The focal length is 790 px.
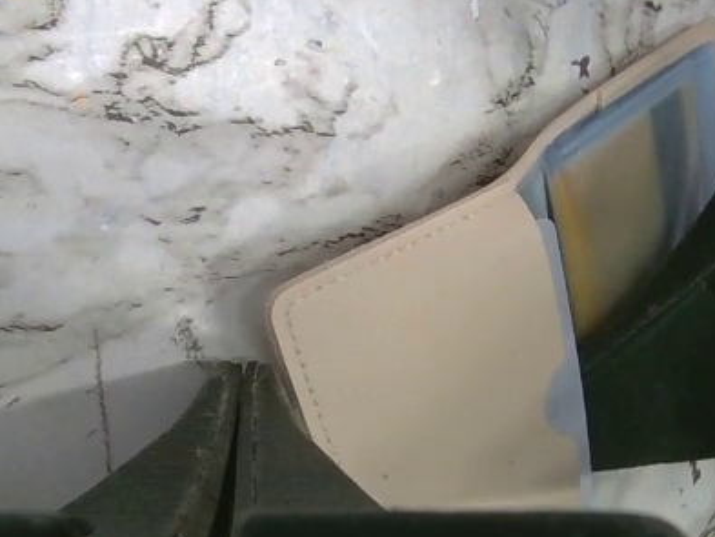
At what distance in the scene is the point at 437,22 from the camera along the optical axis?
171mm

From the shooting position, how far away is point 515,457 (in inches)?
6.83

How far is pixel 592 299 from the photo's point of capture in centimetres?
19.1

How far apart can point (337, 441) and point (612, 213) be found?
0.088m

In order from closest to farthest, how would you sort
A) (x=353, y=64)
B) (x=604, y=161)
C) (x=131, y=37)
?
1. (x=131, y=37)
2. (x=353, y=64)
3. (x=604, y=161)

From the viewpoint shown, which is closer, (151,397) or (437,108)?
(151,397)

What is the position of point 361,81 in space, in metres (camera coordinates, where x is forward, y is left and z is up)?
(0.160, 0.000, 0.038)

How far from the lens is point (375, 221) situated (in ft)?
0.550

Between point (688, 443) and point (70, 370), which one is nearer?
point (70, 370)

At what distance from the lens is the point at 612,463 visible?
0.640 feet

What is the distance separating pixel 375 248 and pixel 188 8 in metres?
0.055

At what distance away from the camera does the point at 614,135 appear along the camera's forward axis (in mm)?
187

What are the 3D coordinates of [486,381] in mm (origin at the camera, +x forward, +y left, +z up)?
(165, -26, -23)

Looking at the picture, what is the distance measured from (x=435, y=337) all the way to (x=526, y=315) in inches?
0.87

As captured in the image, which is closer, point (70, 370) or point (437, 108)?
point (70, 370)

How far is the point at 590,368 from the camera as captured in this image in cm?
18.1

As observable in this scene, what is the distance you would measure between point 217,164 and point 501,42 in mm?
76

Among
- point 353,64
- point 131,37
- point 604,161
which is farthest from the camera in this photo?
point 604,161

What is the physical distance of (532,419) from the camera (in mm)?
174

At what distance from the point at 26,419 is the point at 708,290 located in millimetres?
146

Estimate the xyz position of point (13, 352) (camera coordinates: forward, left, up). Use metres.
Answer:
(0.126, 0.057, -0.014)

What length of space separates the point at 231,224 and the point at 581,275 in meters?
0.085

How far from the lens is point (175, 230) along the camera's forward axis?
0.461ft
